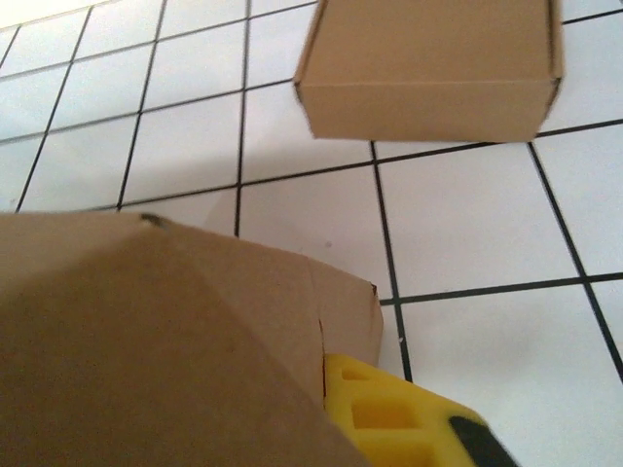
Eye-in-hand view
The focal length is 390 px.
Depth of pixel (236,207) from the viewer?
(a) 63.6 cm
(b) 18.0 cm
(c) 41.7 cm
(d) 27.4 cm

(d) 27.4 cm

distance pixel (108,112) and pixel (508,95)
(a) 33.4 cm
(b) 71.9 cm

(a) 33.4 cm

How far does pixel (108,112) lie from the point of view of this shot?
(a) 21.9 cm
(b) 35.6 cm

(b) 35.6 cm

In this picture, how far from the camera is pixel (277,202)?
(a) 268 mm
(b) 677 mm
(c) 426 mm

(a) 268 mm

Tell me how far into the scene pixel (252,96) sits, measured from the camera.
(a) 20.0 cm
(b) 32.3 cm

(b) 32.3 cm

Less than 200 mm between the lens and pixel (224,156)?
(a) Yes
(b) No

(b) No

